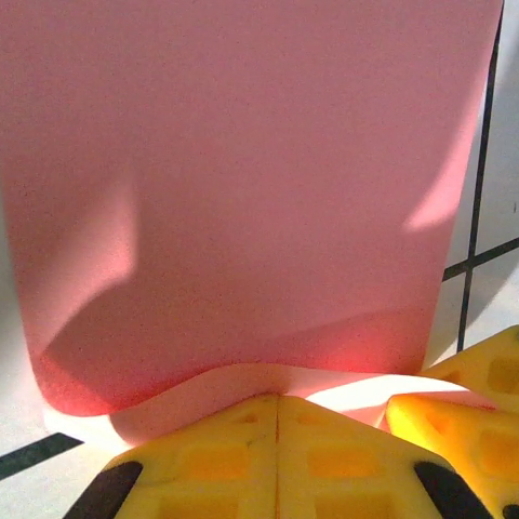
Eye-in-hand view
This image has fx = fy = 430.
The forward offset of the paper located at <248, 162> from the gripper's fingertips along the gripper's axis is 6 mm.
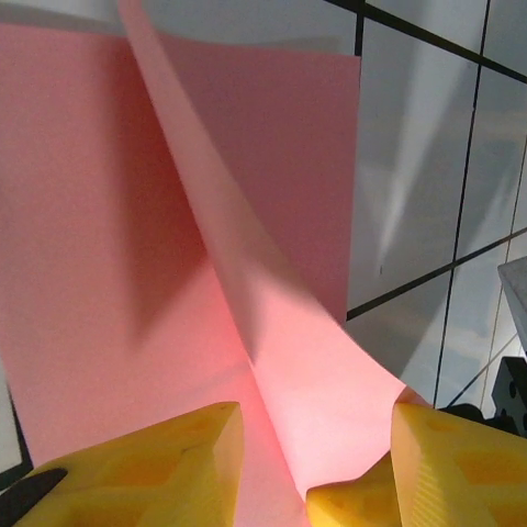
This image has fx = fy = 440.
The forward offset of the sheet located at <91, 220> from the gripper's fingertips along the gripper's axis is 8 mm.
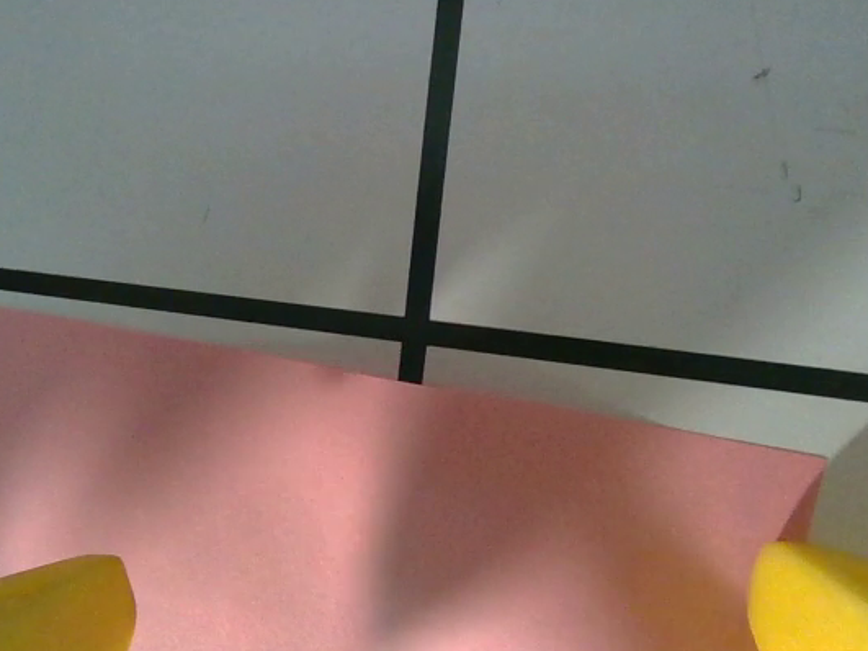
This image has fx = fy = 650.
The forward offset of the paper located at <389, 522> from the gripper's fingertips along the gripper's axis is 12 mm.
